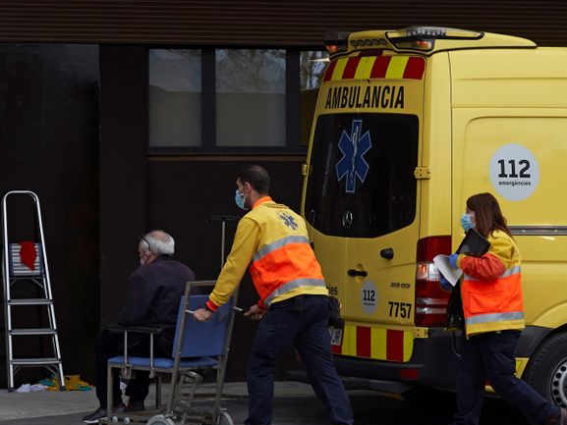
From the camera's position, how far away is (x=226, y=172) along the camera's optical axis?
2246 cm

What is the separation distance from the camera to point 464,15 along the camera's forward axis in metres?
22.8

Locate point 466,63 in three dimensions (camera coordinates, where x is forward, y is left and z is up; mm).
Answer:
(16986, -1153, 942)

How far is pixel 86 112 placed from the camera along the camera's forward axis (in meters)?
22.3

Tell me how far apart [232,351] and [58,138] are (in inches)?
90.7

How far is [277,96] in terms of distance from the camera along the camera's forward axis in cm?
2274

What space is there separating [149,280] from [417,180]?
5.84 ft

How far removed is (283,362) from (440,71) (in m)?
6.42

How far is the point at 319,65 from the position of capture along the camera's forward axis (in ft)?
74.8

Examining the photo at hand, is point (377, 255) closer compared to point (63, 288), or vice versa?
point (377, 255)

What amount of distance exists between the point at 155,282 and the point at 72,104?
5.72 metres

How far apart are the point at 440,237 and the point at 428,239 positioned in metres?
0.08

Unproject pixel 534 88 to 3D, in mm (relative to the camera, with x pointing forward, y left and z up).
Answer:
(17269, -1606, 794)

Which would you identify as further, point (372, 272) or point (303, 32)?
point (303, 32)

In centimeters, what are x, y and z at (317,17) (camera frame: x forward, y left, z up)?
(2241, -29, 163)

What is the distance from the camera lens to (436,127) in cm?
1671

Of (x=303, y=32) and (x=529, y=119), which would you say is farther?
(x=303, y=32)

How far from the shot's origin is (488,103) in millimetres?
17018

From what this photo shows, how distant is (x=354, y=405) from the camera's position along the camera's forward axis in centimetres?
2048

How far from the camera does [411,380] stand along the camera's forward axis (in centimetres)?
1671

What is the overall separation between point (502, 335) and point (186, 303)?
1.91 meters
